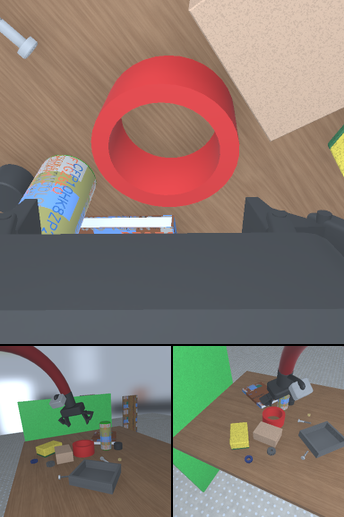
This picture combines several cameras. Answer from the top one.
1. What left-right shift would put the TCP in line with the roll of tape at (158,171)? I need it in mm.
Right: 14 mm
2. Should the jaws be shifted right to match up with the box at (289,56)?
Yep
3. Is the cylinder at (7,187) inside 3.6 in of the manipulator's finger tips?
Nope
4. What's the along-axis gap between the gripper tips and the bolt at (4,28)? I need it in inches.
Approximately 5.2 in
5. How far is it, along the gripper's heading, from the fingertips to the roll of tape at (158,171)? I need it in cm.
Approximately 13.9 cm
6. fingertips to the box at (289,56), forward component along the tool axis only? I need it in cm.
Approximately 7.5 cm
